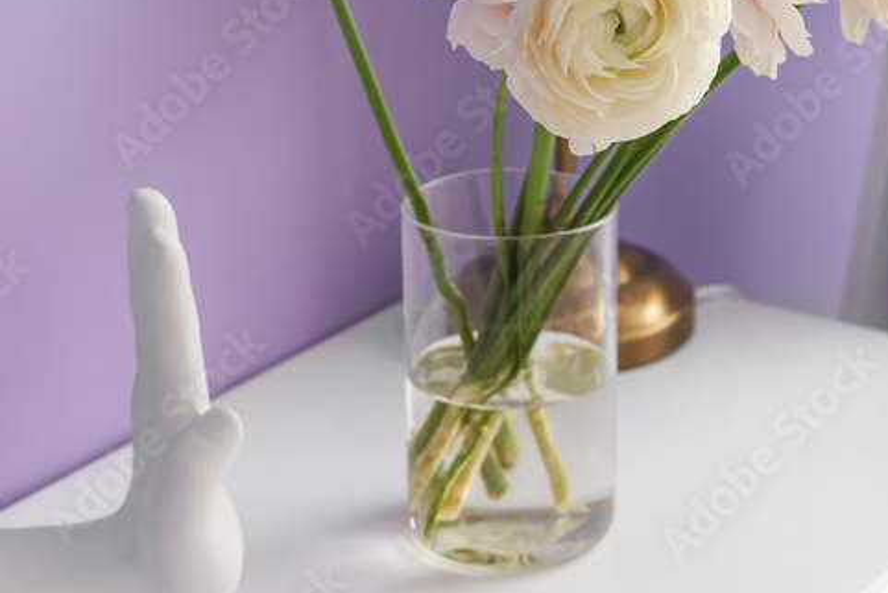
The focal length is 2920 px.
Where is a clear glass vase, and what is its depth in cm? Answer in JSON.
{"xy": [506, 377], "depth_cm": 116.4}
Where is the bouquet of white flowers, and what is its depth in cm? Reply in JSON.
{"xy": [604, 6], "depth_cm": 99.2}
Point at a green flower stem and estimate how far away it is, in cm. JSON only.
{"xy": [399, 156], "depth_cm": 114.5}
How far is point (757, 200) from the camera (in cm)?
165.5
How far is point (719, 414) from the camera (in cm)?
132.0
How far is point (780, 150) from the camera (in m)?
1.658
